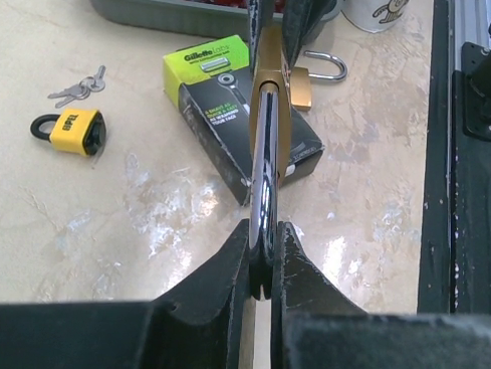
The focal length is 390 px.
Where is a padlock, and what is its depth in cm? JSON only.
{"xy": [77, 133], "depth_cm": 38.2}
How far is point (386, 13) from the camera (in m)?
0.594
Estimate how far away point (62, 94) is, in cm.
43.5
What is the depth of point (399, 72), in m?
0.584
